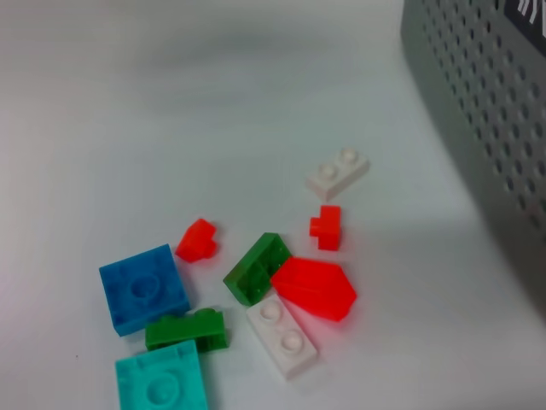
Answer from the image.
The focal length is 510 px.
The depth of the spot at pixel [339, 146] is 29 centimeters.
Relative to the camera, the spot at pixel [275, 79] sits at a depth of 32 centimeters.
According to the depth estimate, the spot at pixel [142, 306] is 22 centimeters from the camera.
